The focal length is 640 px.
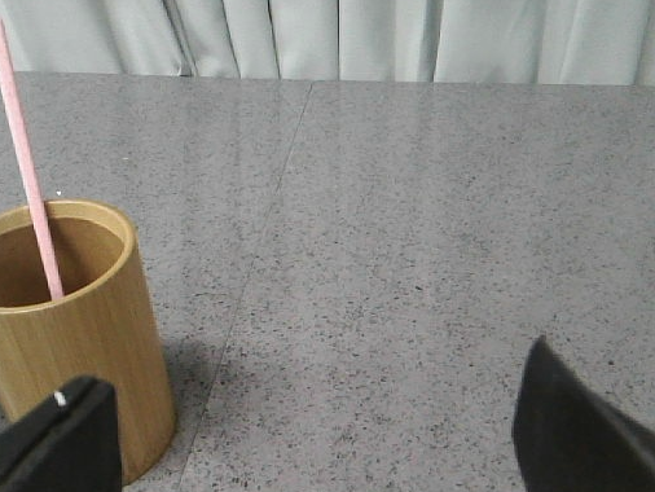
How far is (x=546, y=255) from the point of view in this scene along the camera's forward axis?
0.479 meters

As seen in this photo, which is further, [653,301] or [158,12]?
[158,12]

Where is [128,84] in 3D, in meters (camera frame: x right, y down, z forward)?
(-0.234, -0.190, 0.743)

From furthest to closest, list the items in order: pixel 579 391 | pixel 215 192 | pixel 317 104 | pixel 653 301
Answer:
pixel 317 104 > pixel 215 192 > pixel 653 301 > pixel 579 391

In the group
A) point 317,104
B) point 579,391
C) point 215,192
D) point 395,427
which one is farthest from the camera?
point 317,104

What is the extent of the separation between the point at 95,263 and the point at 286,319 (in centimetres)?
14.4

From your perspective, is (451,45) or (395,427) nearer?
(395,427)

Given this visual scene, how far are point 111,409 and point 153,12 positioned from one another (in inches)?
26.87

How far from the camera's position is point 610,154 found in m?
0.596

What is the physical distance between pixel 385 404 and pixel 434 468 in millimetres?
46

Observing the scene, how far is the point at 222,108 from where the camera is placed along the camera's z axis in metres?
0.687

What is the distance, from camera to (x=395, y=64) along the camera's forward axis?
74.0 cm

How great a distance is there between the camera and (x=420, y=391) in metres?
0.379

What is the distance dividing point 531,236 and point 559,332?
104 millimetres

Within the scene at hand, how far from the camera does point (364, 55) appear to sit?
2.380ft

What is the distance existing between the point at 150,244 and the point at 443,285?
227 millimetres

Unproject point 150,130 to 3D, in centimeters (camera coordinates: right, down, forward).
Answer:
(-18.2, -12.0, 65.2)

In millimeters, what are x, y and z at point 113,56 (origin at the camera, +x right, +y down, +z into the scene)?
(-258, -229, 761)

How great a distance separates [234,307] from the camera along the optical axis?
1.436 feet

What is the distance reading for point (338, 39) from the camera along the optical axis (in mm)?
717

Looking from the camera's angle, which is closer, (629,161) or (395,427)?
(395,427)

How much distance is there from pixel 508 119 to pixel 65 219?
0.476m

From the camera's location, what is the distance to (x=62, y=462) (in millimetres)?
92
